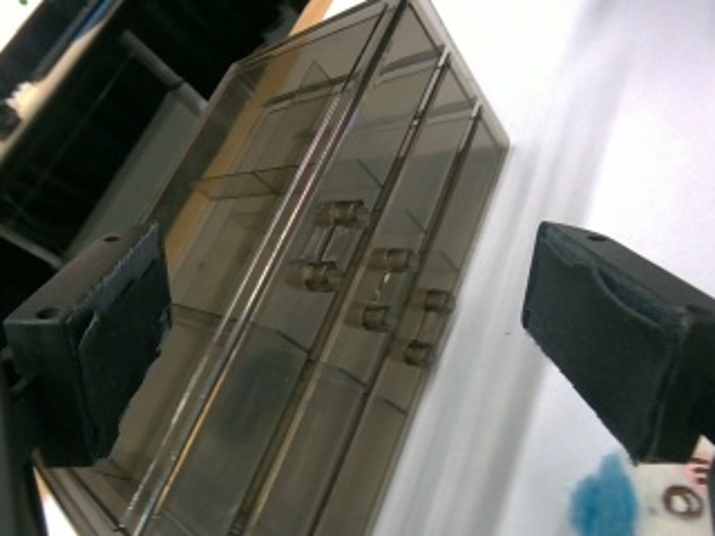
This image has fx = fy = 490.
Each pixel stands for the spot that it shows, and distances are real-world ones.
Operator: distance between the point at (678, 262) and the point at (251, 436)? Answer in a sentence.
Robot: A straight line from the point at (678, 262) to the point at (251, 436) would be 16.8 centimetres long.
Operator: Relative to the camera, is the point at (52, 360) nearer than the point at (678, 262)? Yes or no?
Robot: yes
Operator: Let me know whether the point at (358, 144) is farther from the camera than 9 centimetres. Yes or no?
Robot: yes
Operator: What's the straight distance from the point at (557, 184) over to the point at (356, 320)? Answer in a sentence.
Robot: A string stretched from the point at (557, 184) to the point at (356, 320) would measure 12.4 centimetres.
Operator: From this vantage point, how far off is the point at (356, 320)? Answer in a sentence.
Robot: Seen from the camera, the point at (356, 320) lies at a depth of 18.6 centimetres.
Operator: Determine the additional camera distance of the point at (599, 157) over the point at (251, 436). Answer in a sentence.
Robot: The additional distance from the camera to the point at (599, 157), beyond the point at (251, 436), is 8.0 centimetres.
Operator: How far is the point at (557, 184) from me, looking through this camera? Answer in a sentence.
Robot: The depth of the point at (557, 184) is 23.9 centimetres.
